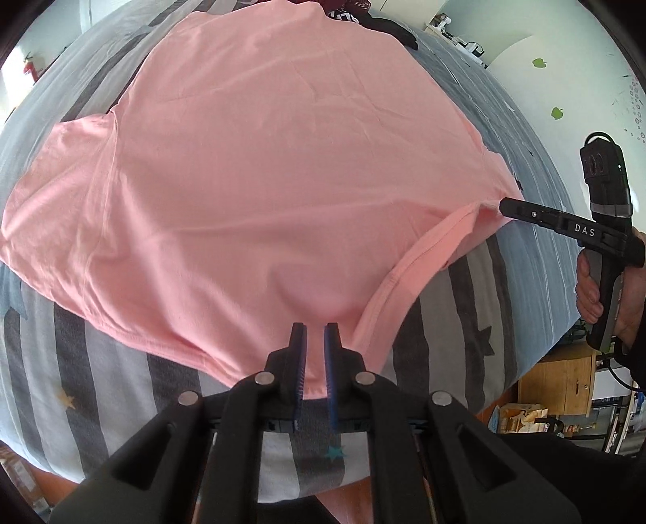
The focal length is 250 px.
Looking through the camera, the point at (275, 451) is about 14.2 cm away.
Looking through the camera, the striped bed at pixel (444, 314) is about 23.6 cm away.
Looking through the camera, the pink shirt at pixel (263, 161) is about 20.1 cm away.
